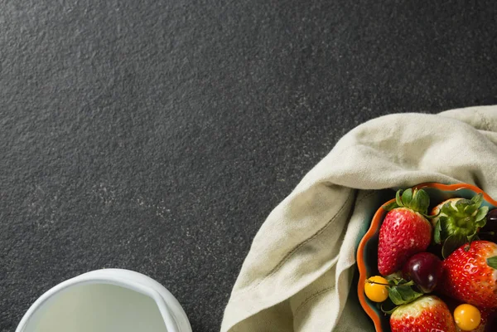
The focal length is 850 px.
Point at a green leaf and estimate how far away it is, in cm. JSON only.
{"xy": [402, 295], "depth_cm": 46.7}
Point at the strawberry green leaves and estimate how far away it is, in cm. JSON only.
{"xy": [459, 222], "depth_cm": 47.1}
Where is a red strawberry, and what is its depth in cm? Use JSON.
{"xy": [403, 231], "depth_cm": 46.7}
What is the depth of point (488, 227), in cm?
47.7
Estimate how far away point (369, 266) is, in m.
0.493
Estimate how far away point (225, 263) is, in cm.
62.6
